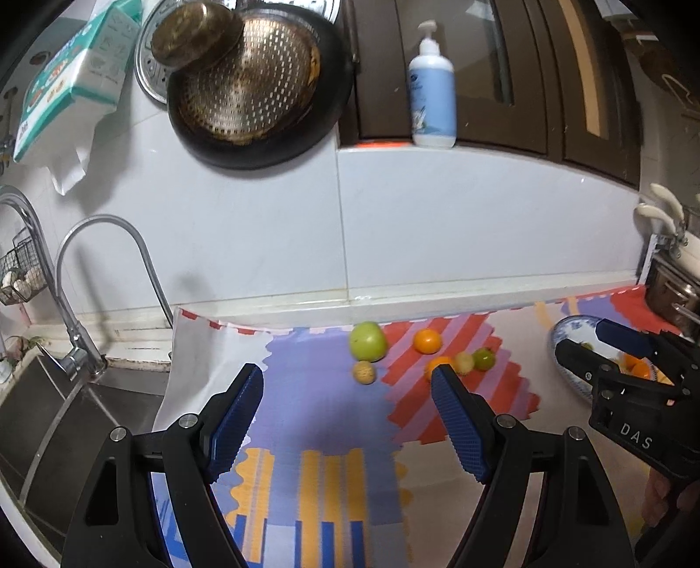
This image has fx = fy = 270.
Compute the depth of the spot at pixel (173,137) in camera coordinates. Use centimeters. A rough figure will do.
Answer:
25
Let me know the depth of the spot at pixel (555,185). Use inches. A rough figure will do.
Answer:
11
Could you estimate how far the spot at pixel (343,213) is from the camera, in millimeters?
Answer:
314
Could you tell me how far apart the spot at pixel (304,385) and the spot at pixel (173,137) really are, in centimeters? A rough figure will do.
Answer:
35
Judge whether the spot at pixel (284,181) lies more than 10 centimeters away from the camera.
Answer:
yes
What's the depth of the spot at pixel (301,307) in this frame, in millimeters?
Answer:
367
